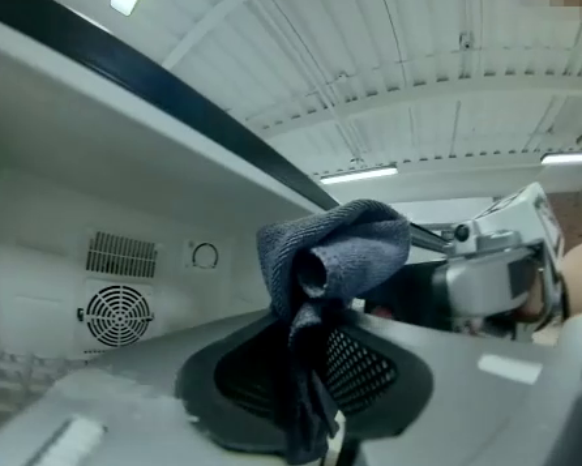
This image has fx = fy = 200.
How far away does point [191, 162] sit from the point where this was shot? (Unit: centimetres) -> 9.2 centimetres
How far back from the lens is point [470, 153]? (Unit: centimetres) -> 217.0 centimetres
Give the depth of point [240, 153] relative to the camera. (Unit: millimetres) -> 102 millimetres
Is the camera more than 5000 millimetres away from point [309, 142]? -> No
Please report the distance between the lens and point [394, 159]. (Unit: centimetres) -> 282.0 centimetres
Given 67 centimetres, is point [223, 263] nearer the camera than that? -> Yes
